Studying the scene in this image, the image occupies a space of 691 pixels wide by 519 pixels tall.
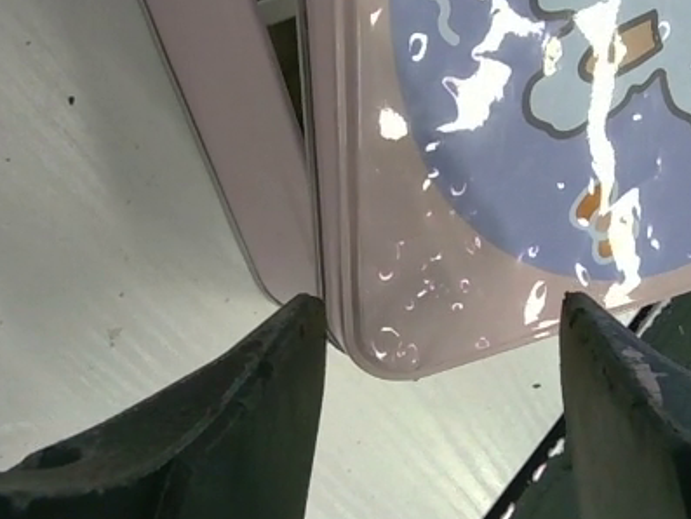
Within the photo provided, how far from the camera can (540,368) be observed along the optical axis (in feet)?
0.940

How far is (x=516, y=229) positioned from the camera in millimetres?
157

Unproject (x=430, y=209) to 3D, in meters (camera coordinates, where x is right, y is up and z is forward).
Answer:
(0.017, 0.010, 0.147)

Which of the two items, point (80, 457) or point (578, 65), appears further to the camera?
point (578, 65)

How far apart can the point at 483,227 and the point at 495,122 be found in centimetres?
2.2

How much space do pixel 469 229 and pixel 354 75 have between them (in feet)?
0.133

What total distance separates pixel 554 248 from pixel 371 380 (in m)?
0.102

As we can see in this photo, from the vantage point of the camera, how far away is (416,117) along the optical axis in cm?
13.8

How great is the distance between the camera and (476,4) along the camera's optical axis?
0.437 ft

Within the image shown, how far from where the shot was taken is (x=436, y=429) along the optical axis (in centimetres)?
26.5

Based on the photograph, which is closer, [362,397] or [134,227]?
[134,227]

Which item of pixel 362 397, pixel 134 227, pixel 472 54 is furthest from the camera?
pixel 362 397

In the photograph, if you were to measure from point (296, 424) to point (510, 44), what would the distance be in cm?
7.9

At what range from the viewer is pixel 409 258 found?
0.150 m

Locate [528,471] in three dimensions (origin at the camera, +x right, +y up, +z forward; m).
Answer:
(0.072, -0.082, 0.291)

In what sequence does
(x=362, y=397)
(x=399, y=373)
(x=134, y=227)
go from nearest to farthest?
(x=399, y=373) < (x=134, y=227) < (x=362, y=397)

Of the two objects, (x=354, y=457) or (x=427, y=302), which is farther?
(x=354, y=457)

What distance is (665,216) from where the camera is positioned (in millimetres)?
174

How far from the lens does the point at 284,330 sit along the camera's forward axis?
0.122 metres

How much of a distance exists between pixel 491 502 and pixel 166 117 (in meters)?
0.183

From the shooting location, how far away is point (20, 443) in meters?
0.199

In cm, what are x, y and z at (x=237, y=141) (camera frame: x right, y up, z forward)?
(-2.7, 3.1, 20.2)

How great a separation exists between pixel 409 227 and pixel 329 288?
0.020 metres
